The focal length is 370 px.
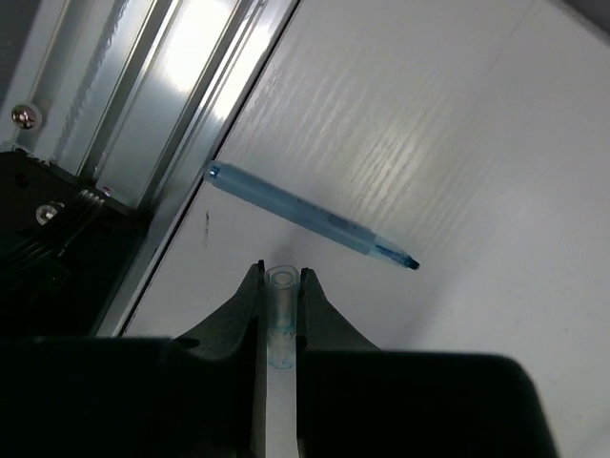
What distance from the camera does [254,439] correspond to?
2.98 inches

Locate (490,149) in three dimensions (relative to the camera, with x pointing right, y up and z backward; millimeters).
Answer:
(84, 37, -167)

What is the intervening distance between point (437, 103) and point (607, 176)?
0.284ft

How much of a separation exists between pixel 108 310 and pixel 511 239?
202mm

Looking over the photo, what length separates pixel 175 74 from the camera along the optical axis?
15.9 cm

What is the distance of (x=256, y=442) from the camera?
0.250ft

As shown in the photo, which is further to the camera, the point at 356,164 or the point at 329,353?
the point at 356,164

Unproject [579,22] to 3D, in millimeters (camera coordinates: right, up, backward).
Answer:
(115, 87, -154)

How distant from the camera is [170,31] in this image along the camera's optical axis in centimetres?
15.4

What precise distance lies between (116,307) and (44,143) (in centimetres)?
8.4

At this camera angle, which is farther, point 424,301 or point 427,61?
point 424,301

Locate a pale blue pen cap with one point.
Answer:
(280,320)

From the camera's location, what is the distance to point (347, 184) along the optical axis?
17.2 centimetres

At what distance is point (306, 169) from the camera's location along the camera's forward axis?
17.1 cm

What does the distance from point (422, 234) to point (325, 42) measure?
9.6 centimetres

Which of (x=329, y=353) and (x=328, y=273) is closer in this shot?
(x=329, y=353)

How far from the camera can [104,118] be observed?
164mm

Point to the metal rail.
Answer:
(182, 86)

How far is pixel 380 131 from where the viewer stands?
6.52 inches
